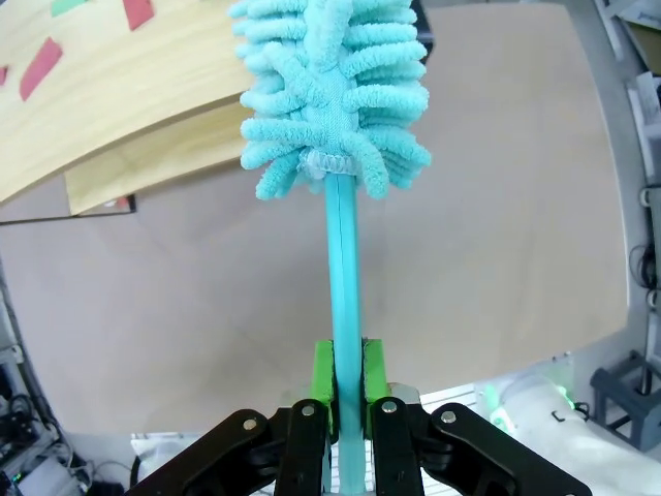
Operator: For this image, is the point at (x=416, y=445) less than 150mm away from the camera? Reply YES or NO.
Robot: YES
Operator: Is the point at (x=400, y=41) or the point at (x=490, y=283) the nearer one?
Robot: the point at (x=400, y=41)
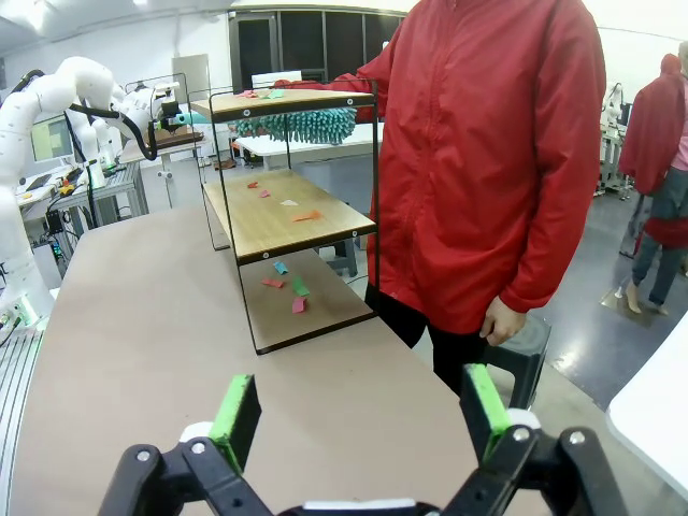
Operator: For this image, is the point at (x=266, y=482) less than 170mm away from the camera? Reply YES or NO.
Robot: NO
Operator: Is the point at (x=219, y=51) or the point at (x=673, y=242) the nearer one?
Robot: the point at (x=673, y=242)
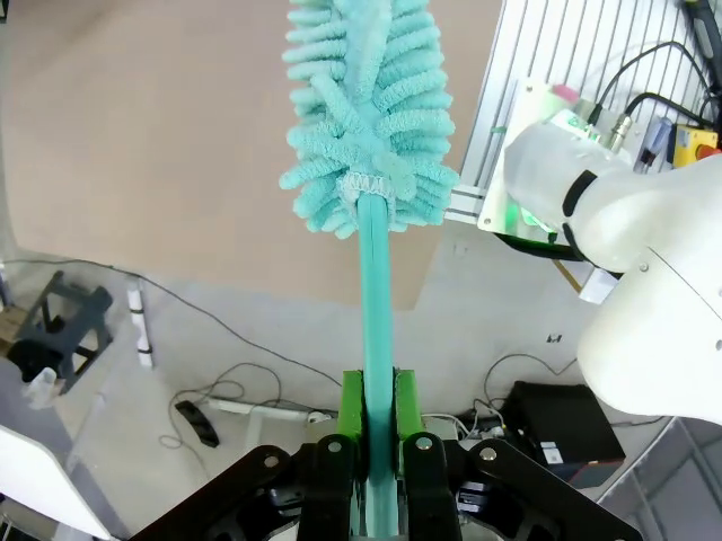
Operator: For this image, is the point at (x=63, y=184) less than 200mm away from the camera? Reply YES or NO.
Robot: NO
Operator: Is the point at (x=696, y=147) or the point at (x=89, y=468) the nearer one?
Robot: the point at (x=696, y=147)
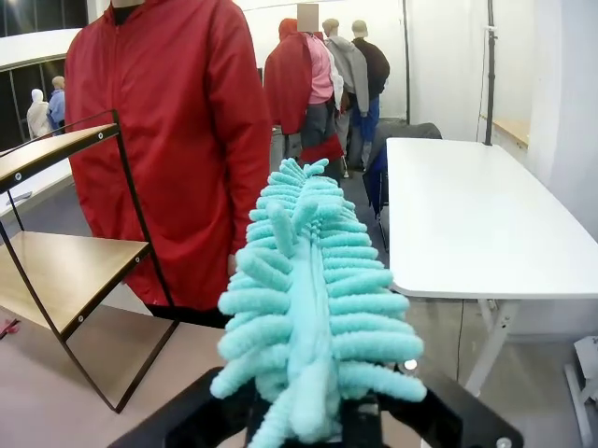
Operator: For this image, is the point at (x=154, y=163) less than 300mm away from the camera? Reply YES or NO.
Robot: NO
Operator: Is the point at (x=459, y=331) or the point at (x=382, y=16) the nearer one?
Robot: the point at (x=459, y=331)
